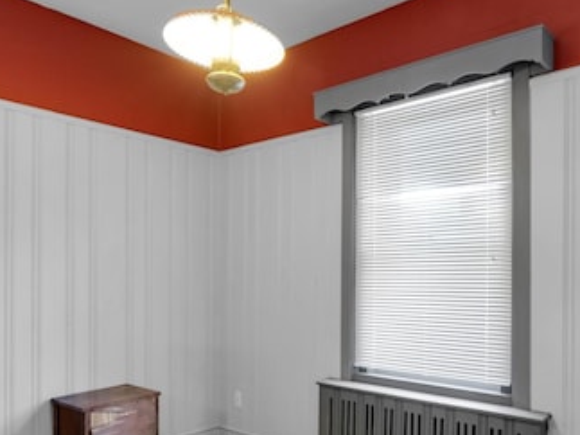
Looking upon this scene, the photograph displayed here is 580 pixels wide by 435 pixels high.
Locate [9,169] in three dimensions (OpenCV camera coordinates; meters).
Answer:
(-1.58, -0.25, 3.37)

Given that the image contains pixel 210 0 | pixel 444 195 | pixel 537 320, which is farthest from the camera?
pixel 210 0

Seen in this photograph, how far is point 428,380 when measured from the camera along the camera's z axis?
287 cm

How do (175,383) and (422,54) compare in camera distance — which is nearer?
(422,54)

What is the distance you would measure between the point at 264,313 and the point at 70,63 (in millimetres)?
2037

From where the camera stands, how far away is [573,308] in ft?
7.62

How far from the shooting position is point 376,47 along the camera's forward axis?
11.2 feet

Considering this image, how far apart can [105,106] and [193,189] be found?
80 centimetres

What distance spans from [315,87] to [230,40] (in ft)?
6.31

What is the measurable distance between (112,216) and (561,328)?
9.49 ft

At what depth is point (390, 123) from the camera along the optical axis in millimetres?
3257

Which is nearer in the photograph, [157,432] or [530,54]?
[530,54]

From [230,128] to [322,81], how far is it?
96 centimetres

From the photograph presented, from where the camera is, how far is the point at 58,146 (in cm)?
357

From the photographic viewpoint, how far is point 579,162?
2386 millimetres

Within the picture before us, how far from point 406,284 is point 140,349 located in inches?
76.9

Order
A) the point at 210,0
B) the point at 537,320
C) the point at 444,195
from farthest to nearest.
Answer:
the point at 210,0
the point at 444,195
the point at 537,320

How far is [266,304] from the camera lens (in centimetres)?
388

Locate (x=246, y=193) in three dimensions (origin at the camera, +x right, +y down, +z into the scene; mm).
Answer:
(-299, -166, 4136)

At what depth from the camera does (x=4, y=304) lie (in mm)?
3265

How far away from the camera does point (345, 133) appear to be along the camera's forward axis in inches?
135

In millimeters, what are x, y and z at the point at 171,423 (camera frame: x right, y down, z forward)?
(-850, 1515, 3873)

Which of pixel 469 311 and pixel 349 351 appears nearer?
pixel 469 311
